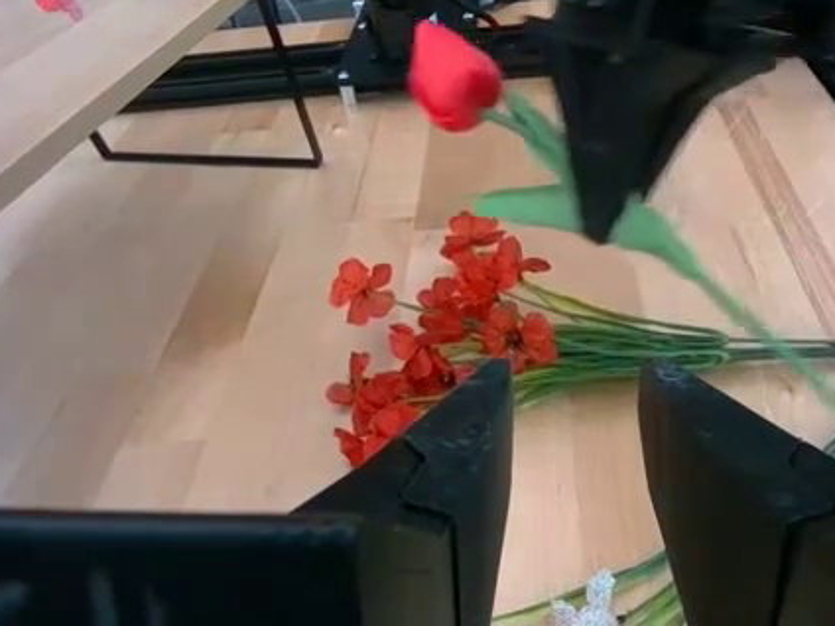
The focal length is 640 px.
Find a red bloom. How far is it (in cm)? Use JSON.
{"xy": [359, 284], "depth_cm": 35.1}
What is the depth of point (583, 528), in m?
0.28
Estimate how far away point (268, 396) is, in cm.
34.9
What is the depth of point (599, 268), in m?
0.40
